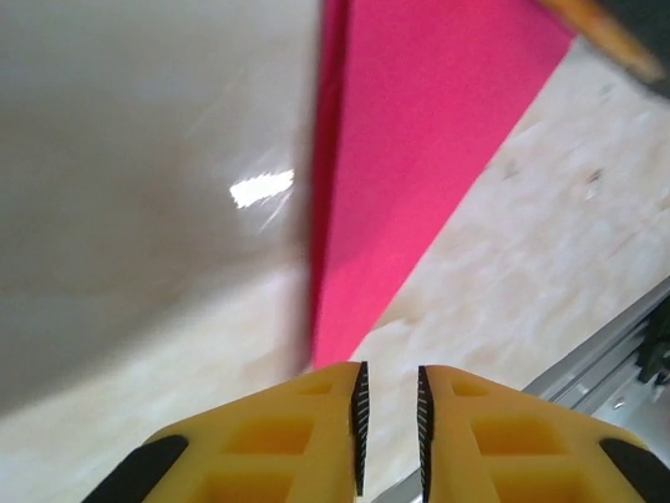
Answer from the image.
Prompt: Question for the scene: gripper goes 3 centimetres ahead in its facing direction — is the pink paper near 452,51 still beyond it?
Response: Yes.

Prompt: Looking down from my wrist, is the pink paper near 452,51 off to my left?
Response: No.

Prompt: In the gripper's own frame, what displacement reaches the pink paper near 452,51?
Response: 1.4 centimetres to the right; 5.3 centimetres up; 5.8 centimetres forward.

